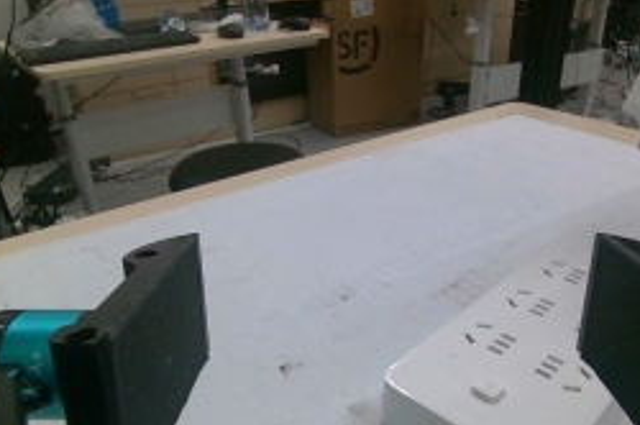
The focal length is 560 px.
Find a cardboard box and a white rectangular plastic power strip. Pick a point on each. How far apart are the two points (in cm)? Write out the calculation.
Cardboard box: pixel (367, 62), depth ~ 266.7 cm
White rectangular plastic power strip: pixel (495, 390), depth ~ 24.6 cm
Offset across the image ~ 102.4 cm
Depth offset = 266.7 - 24.6 = 242.1 cm
Straight-line distance = sqrt(offset across the image**2 + depth offset**2) = sqrt(102.4**2 + 242.1**2) = 262.9 cm
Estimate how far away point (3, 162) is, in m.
2.487
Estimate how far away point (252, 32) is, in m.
1.618
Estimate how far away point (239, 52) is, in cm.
147.5
